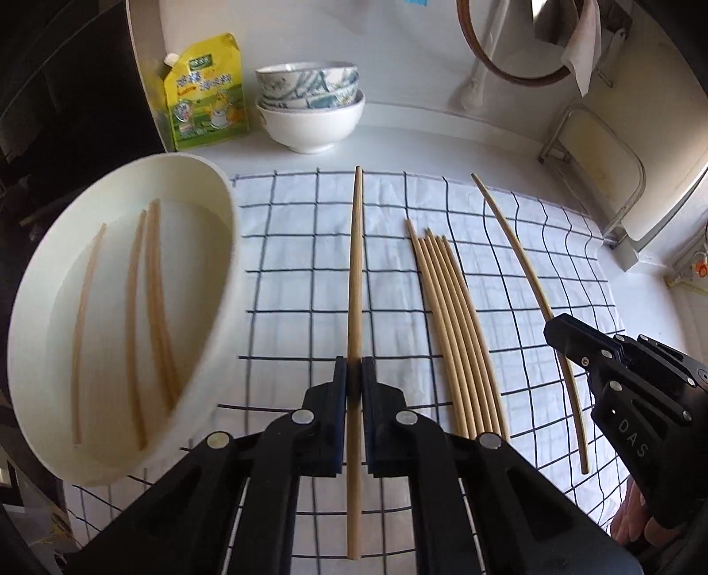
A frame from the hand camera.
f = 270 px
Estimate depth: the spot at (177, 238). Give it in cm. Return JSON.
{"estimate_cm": 20.8}
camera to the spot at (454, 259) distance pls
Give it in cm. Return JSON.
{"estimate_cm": 24.7}
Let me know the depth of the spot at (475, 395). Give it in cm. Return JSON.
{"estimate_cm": 18.8}
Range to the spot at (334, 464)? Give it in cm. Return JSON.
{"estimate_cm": 6.6}
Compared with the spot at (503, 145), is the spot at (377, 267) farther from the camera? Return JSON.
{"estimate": false}
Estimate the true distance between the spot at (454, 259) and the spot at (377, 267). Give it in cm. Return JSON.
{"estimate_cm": 7.7}
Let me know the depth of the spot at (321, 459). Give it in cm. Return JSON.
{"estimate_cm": 6.6}
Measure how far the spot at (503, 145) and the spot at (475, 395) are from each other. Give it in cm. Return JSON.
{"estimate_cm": 44.6}
